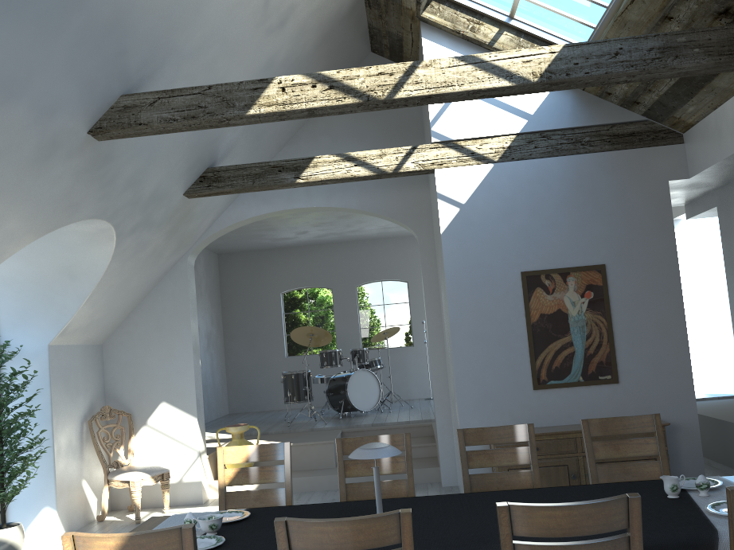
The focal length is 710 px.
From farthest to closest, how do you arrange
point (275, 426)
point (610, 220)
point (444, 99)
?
point (275, 426) → point (610, 220) → point (444, 99)

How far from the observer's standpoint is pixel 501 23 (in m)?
6.42

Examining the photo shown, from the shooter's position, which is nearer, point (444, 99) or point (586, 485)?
point (586, 485)

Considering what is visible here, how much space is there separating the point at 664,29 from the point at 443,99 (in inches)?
67.1

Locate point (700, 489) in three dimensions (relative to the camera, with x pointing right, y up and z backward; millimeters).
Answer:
(1526, -985, -3250)

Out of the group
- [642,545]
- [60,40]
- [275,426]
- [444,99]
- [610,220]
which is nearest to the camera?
[642,545]

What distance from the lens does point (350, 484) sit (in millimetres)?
4267

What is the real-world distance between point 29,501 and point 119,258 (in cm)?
243

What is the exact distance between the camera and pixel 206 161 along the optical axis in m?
6.48

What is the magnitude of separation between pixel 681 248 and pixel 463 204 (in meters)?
6.06

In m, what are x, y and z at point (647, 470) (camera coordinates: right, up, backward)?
(1.65, -1.16, -4.18)

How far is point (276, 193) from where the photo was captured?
7814 mm

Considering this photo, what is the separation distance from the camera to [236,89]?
4575 millimetres

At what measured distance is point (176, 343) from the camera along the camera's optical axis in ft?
25.3

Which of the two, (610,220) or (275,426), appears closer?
(610,220)

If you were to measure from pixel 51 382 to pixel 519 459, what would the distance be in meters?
4.55

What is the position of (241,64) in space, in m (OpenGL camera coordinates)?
(-1.00, 1.68, -5.66)

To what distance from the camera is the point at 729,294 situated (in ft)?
22.6

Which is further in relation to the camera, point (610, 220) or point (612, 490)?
point (610, 220)

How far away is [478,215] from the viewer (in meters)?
6.38

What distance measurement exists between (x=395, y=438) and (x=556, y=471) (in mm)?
2119

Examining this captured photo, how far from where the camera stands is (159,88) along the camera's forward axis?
4.94 metres

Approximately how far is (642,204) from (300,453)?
4.64 m
